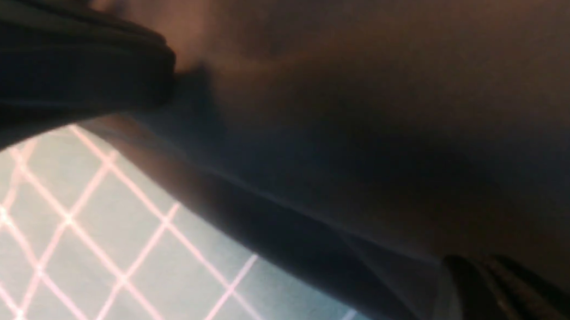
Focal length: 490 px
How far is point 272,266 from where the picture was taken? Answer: 21.2 centimeters
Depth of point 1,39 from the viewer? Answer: 12.4 centimeters
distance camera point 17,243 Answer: 28.5 centimeters
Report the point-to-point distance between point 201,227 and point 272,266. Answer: 4.1 centimeters
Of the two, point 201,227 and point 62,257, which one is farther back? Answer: point 62,257
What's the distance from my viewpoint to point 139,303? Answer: 24.5 centimeters
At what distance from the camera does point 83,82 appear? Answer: 14.8 centimeters
